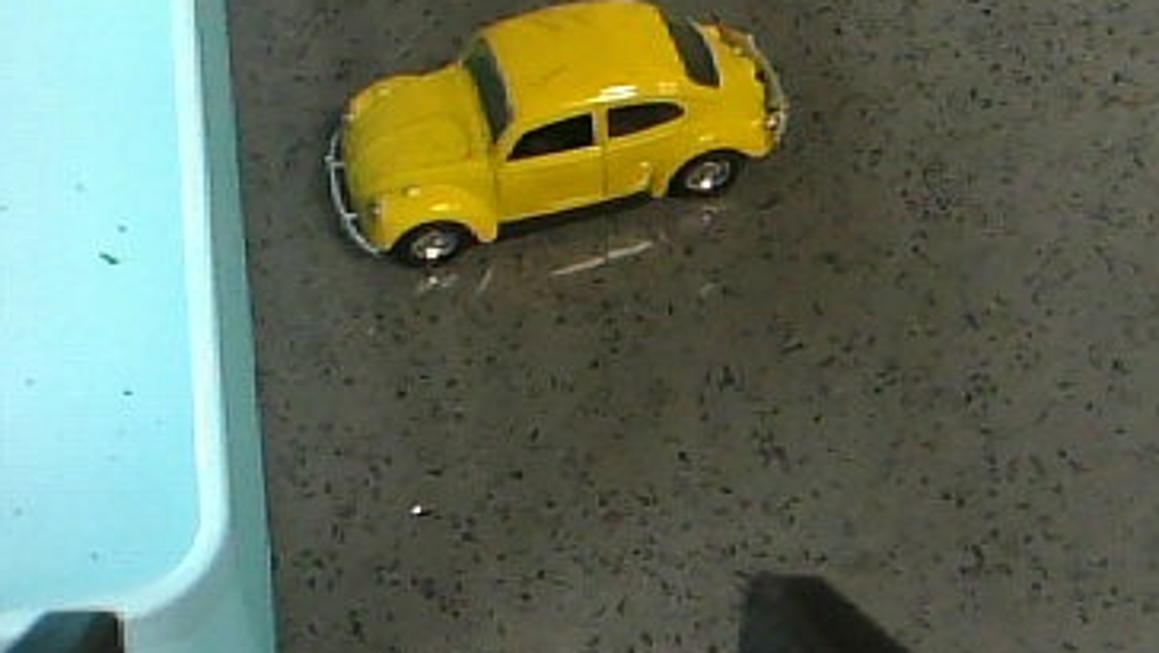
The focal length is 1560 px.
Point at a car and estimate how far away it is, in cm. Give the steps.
Location: (587, 103)
Opposite edges: (330, 176), (769, 67)
Span in the image = sqrt((769 - 330)^2 + (176 - 67)^2) = 452 px
Actual span ≈ 11.1 cm
Distance from the camera = focal length * actual span / span in the image = 1560 * 11.1 / 452 = 38.3 cm
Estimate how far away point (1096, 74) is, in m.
0.40
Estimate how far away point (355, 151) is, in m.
0.38
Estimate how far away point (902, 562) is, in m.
0.33
